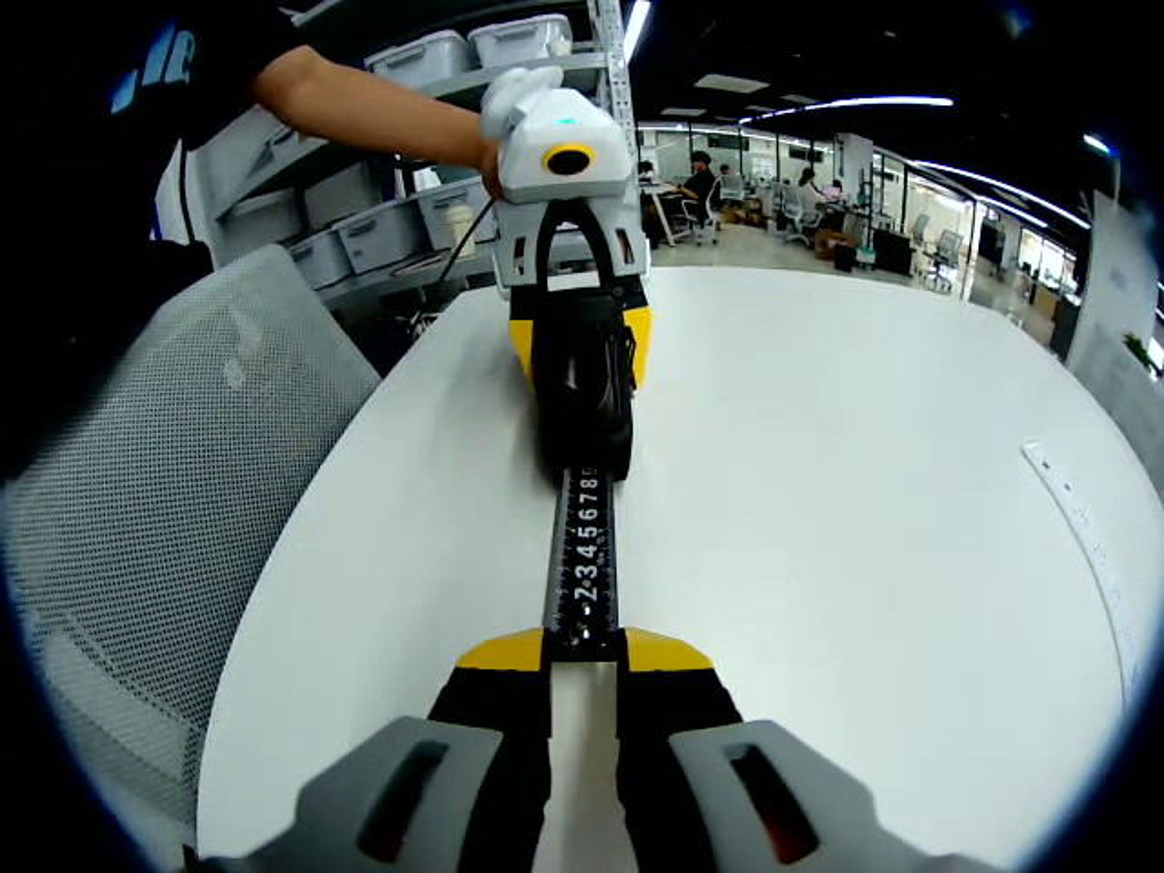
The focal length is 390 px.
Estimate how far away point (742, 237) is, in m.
4.16
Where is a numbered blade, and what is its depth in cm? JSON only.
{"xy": [584, 592], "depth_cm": 13.0}
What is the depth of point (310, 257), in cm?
108.6
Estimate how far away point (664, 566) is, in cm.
15.8
